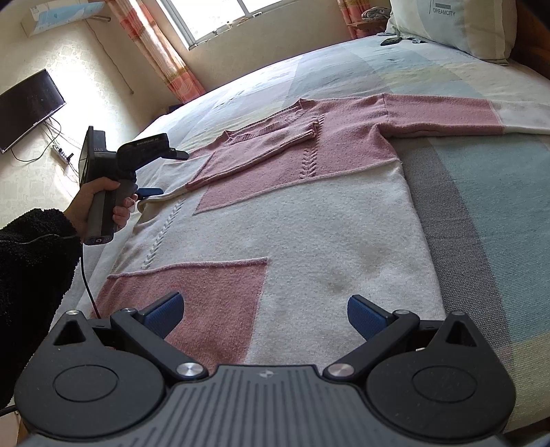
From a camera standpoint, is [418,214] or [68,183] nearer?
[418,214]

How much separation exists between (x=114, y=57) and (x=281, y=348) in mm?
3137

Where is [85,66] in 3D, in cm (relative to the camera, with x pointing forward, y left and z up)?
(160.2, 177.3, 166.5)

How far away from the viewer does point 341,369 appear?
56mm

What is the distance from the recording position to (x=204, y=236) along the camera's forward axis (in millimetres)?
312

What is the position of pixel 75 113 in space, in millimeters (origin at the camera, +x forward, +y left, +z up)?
(1572, 1670, 1073)

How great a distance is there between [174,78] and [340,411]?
2.90 meters

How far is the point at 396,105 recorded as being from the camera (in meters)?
0.33

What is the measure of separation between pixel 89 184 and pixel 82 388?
0.37 m

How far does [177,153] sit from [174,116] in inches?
44.77

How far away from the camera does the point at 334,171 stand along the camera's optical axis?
28.4 centimetres

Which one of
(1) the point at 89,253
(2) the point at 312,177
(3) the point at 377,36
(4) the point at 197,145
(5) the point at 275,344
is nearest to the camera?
(5) the point at 275,344

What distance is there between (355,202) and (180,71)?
2.71m

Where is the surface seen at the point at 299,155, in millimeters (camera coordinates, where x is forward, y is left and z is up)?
(341, -45, 112)

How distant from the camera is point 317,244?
22.8cm

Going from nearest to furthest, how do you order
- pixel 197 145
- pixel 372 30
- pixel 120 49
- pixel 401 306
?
pixel 401 306 → pixel 197 145 → pixel 372 30 → pixel 120 49

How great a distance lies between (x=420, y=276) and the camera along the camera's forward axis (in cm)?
15.8

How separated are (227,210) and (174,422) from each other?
0.31 metres

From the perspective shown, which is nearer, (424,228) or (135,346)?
(135,346)

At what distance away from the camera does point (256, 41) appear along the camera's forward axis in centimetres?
197.9

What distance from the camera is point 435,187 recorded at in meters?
0.21

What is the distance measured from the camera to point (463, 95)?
0.959ft

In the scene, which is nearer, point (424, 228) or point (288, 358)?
point (288, 358)
